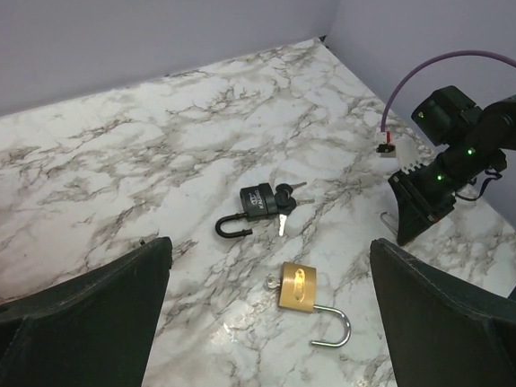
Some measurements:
Q1. What's the straight-line gap from fingertip to the small brass padlock located at x=297, y=285?
A1. 366 mm

